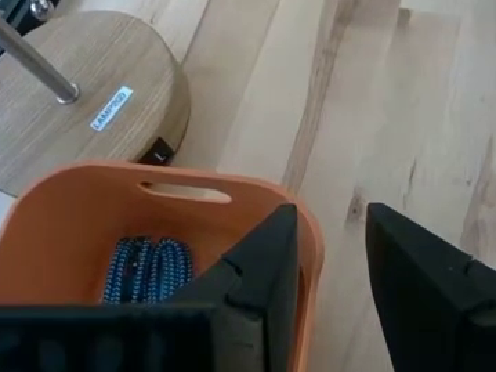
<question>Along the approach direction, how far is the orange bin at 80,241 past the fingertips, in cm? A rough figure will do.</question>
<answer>Close to 11 cm.</answer>
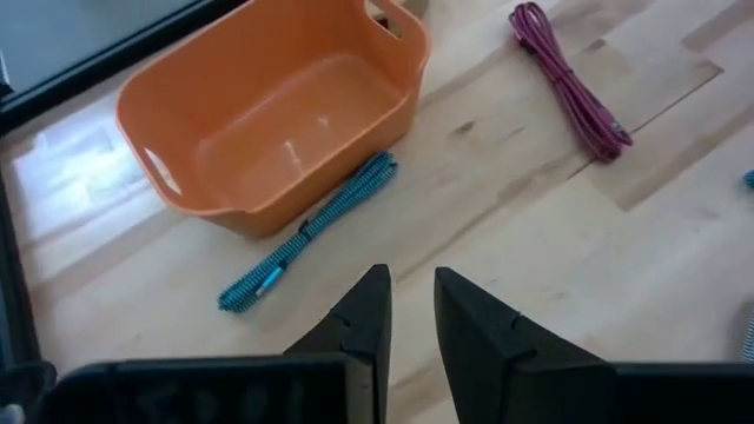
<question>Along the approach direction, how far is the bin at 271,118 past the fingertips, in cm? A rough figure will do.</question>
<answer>Close to 25 cm.</answer>
